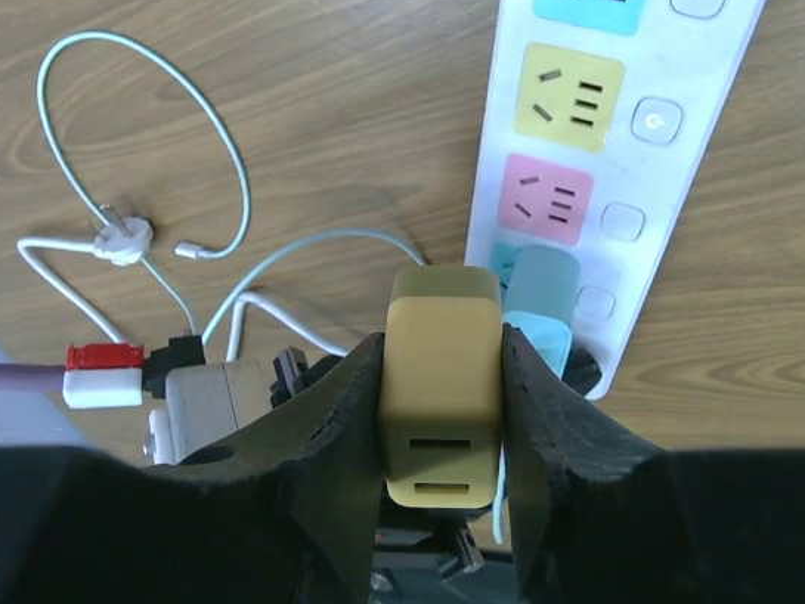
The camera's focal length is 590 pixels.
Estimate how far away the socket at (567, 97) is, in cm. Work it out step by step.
Physical span ≈ 3.3 cm
Opposite edges: (520, 86), (615, 109)
Apparent span = √((615 − 520)² + (109 − 86)²) = 98 px
Depth = focal length × physical span / apparent span = 590 × 3.3 / 98 = 19.9 cm
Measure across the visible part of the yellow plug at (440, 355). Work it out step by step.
Physical span ≈ 5.5 cm
Opposite edges: (440, 266), (440, 507)
Apparent span = 507 − 266 = 241 px
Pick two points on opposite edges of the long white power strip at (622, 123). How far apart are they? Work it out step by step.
Physical span ≈ 7.7 cm
Opposite edges: (492, 71), (702, 156)
Apparent span = √((702 − 492)² + (156 − 71)²) = 227 px
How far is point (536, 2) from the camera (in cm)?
18.4
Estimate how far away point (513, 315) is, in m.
0.211
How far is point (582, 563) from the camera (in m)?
0.050
